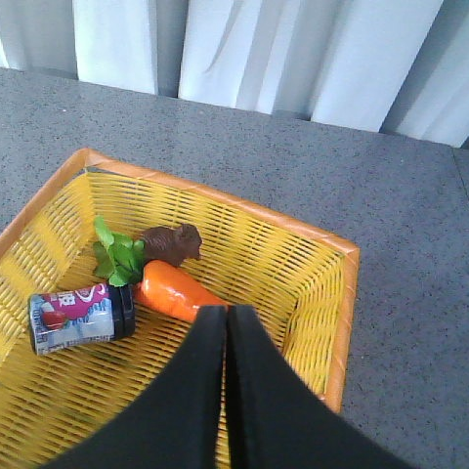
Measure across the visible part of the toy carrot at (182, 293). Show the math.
Physical size: about 3.7 cm
Edges: (172, 316), (191, 275)
Size in the image = sqrt((191 - 172)^2 + (316 - 275)^2) = 45 px
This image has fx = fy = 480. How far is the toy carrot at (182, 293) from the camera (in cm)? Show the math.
Depth = focal length * physical size / size in the image = 480 * 3.7 / 45 = 39.5 cm
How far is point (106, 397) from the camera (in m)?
0.387
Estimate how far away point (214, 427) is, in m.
0.067
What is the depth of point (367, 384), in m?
0.439
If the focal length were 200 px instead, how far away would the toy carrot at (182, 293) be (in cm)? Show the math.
Depth = focal length * physical size / size in the image = 200 * 3.7 / 45 = 16.4 cm
